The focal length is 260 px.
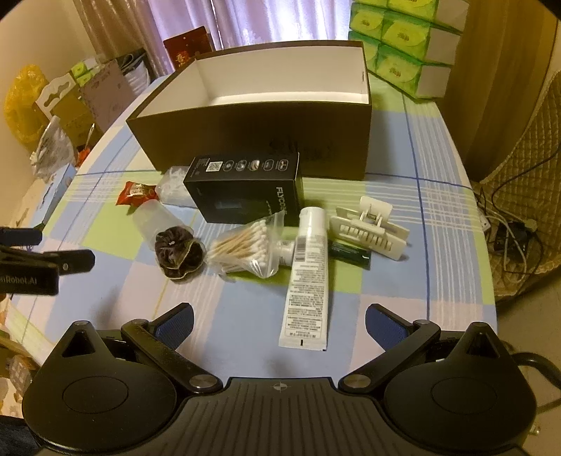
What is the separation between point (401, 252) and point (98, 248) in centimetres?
42.6

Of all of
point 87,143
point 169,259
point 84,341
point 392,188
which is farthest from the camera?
point 87,143

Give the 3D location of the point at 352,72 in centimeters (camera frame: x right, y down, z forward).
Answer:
(13.5, -31.7, 40.2)

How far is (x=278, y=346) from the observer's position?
241 millimetres

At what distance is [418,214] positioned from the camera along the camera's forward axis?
29.4 cm

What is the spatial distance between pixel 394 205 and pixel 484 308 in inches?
6.70

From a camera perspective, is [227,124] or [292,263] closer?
[292,263]

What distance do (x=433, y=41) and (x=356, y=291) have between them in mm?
451

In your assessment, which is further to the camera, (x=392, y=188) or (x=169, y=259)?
(x=392, y=188)

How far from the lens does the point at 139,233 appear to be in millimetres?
346

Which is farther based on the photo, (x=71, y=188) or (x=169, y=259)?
(x=71, y=188)

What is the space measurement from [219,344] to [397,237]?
0.210m

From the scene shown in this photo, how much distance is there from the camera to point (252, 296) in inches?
10.75

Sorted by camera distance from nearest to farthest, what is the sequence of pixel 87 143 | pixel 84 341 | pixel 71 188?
pixel 84 341 < pixel 71 188 < pixel 87 143

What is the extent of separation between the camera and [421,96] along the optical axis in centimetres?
40.2

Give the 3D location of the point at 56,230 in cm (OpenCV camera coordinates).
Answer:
(-45.8, -2.4, 39.3)

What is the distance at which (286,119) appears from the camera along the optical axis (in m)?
0.271

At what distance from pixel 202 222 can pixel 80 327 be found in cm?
27.7

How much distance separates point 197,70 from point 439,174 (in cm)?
50.2

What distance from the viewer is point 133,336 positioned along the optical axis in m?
0.075

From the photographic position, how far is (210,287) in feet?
0.936

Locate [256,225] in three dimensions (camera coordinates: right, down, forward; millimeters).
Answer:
(-24, -17, 268)

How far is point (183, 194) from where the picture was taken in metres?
0.347
